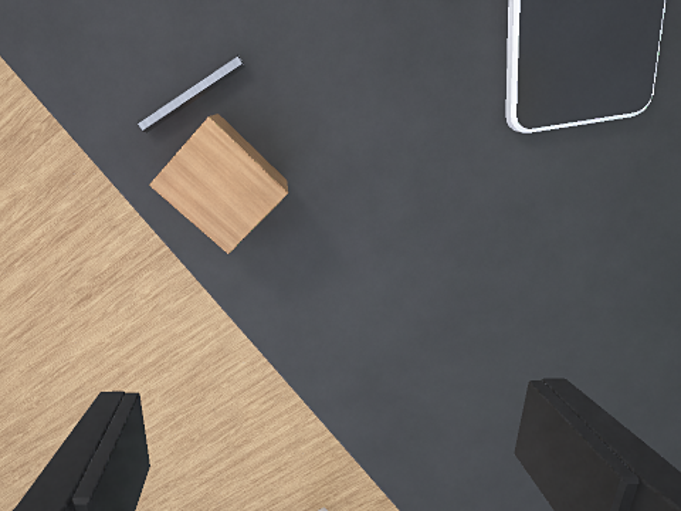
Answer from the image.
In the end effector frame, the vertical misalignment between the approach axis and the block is 0.018 m up.
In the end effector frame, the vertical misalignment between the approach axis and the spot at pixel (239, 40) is 0.081 m up.
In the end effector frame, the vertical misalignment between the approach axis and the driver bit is 0.057 m up.
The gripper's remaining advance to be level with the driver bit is 0.163 m.
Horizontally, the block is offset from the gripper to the left.
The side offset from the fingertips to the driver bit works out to 0.049 m to the left.
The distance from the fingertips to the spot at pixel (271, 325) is 0.187 m.
